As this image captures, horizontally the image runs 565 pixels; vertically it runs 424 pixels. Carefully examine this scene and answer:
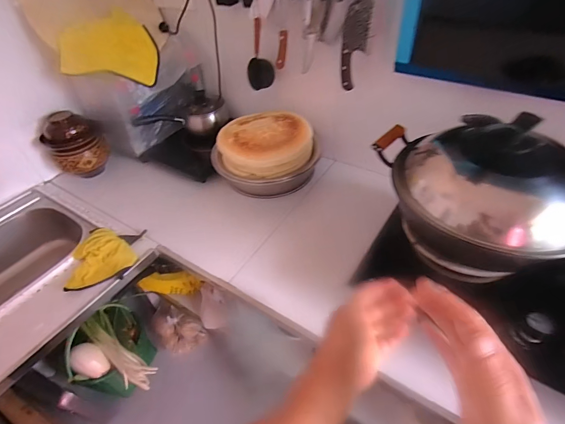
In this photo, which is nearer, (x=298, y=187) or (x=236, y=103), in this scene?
(x=298, y=187)

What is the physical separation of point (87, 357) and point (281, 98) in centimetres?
114.1

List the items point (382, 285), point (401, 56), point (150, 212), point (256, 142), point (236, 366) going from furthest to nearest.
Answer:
1. point (236, 366)
2. point (150, 212)
3. point (256, 142)
4. point (401, 56)
5. point (382, 285)

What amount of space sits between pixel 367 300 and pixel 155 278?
3.060ft

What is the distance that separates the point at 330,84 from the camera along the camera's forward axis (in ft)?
3.07

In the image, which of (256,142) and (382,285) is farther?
(256,142)

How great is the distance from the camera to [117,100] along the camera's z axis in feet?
3.33

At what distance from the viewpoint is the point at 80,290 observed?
0.80 metres

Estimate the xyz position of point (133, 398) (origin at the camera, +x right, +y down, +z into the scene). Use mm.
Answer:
(-587, 734, 1280)

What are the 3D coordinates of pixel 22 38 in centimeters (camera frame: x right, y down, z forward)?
(-80.2, -53.6, 100.3)

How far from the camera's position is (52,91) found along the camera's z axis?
1122 mm

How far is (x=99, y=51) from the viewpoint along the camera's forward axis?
0.95 m

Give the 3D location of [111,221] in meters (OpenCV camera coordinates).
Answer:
(-0.519, 0.028, 0.989)

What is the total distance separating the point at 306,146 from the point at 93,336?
104.2cm

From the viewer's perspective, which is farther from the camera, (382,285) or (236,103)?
(236,103)

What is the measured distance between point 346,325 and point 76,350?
1.20 m

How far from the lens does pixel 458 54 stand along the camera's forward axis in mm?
1430

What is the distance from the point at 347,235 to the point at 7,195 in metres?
1.09

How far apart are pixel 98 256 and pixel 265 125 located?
586mm

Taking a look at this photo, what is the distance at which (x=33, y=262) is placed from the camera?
110.2 cm

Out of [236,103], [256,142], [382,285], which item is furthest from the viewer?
[236,103]

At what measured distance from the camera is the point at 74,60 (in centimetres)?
93.1

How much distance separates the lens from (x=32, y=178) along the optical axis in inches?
43.86
